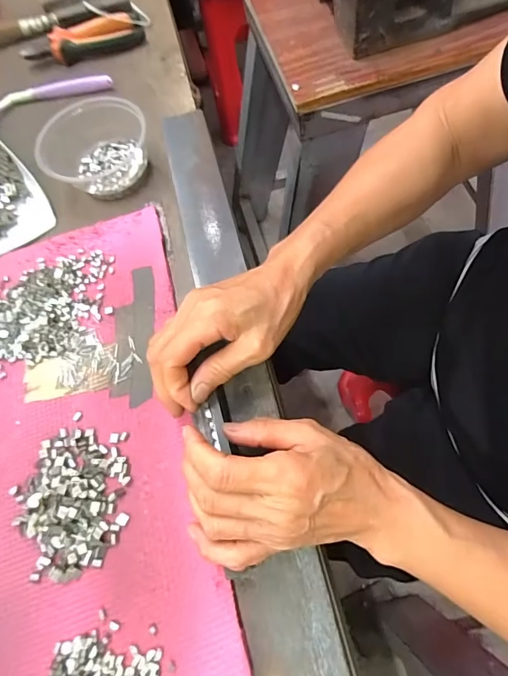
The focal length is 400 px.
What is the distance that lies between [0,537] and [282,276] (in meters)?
0.28

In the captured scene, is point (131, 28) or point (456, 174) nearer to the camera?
point (456, 174)

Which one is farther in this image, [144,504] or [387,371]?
[387,371]

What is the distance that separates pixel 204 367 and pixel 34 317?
0.575ft

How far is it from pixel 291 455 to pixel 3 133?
1.652ft

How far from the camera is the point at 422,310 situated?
461 mm

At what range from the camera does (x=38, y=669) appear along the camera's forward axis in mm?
291

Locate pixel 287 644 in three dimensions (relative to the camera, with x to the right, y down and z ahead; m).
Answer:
(0.023, 0.193, 0.280)

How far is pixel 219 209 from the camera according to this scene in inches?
15.37

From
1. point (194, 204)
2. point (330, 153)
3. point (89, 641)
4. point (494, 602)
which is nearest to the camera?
point (494, 602)

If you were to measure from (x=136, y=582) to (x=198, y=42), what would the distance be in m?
1.45

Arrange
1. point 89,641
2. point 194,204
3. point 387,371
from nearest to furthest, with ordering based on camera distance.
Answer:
point 89,641 → point 194,204 → point 387,371

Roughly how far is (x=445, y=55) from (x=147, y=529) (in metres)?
0.61

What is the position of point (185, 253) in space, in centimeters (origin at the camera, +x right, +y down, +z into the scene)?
(-6.5, -8.3, 38.9)

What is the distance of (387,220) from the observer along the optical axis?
324mm

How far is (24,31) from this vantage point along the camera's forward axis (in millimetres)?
523

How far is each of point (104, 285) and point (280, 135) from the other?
2.305 feet

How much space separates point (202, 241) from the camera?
1.250 feet

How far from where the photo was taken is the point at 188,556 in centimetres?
29.8

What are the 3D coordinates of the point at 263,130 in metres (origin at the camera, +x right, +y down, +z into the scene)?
(0.023, -0.477, 0.878)

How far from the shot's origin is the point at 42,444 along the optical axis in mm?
336

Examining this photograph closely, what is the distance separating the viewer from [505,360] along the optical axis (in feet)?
1.09
